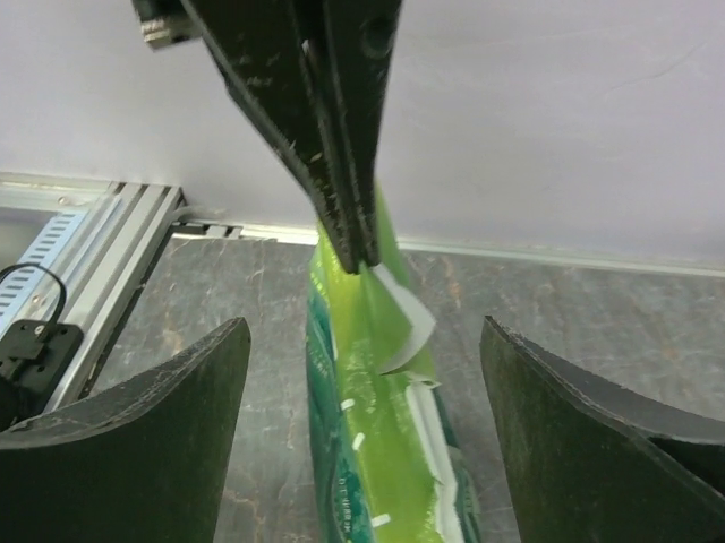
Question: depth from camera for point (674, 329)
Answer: 0.475 metres

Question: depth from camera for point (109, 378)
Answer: 0.447 metres

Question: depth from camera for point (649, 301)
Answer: 0.498 metres

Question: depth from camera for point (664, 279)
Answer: 0.517 metres

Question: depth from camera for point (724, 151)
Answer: 0.482 metres

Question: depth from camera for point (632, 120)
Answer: 0.470 metres

